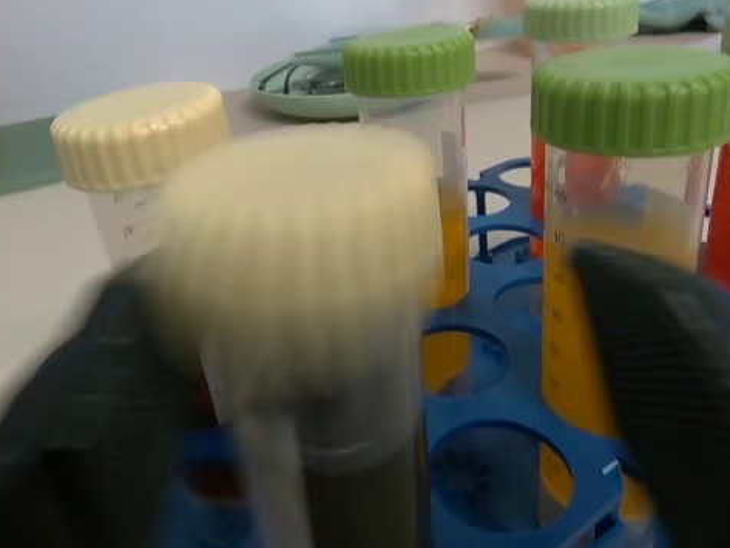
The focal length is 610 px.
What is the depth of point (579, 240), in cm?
11.4
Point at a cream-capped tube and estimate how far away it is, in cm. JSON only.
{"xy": [121, 142], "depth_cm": 11.1}
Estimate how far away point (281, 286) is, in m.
0.064
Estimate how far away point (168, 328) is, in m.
0.074
